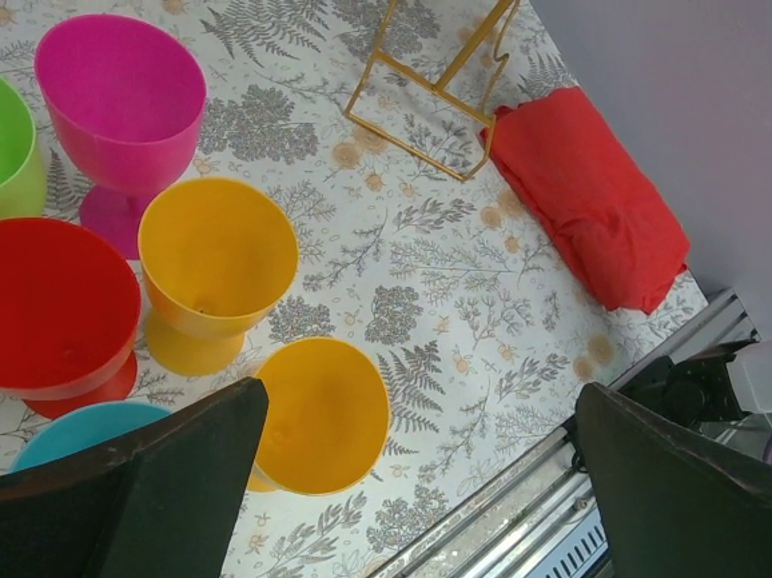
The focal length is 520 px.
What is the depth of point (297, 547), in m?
0.405
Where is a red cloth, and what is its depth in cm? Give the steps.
Pixel: (609, 226)
Edges: (524, 105), (663, 299)
Apparent size = sqrt((663 - 524)**2 + (299 - 105)**2) = 239 px
Real size ~ 30.8 cm
Depth = focal length * real size / apparent size = 520 * 30.8 / 239 = 67.0 cm
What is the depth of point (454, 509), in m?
0.474
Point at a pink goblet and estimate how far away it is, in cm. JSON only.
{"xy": [123, 86], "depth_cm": 32.9}
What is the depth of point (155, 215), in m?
0.277
